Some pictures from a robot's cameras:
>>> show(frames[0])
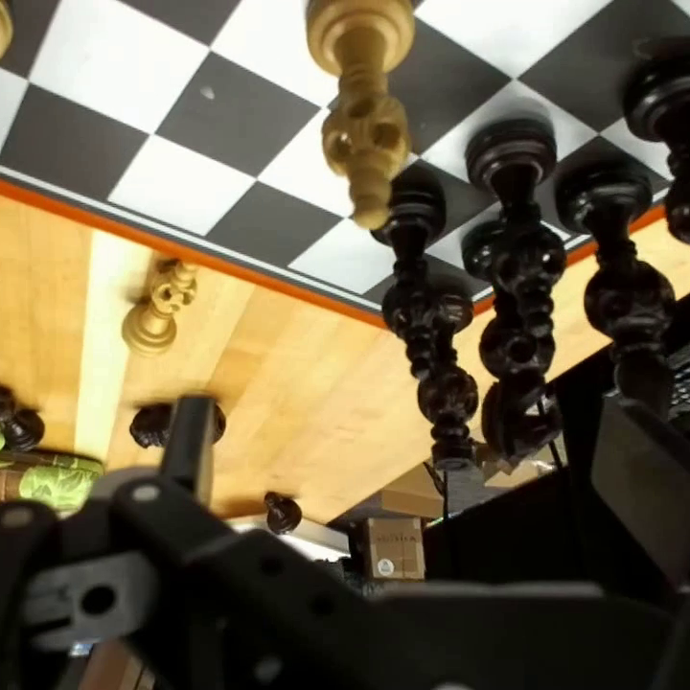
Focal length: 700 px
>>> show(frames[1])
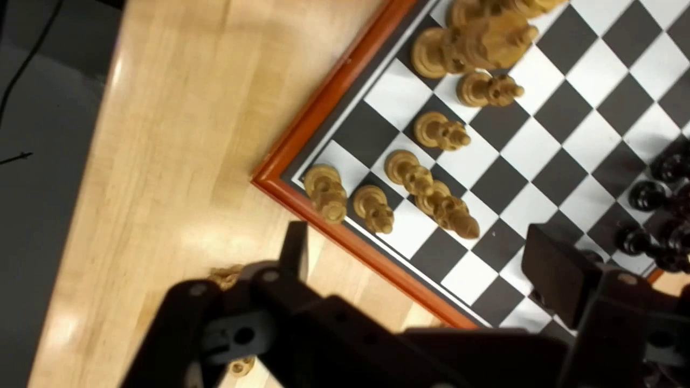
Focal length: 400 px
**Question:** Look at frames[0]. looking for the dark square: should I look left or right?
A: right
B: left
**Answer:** B

